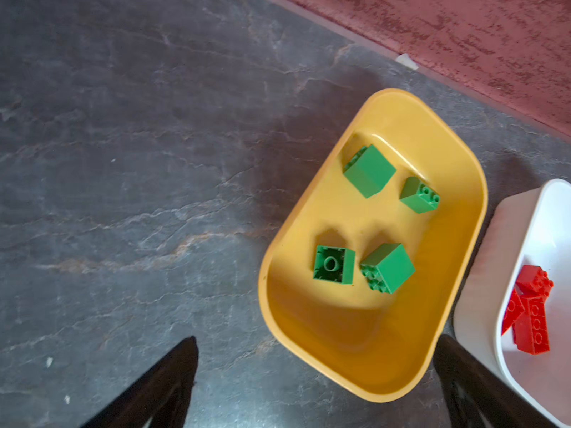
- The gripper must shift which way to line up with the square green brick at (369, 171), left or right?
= right
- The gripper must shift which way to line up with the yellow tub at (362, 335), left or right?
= right
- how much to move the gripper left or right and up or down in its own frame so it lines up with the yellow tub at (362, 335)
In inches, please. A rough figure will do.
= right 2, down 5
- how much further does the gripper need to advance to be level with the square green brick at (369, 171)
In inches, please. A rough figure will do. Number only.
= 7
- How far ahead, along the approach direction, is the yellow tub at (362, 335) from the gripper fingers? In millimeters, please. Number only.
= 109
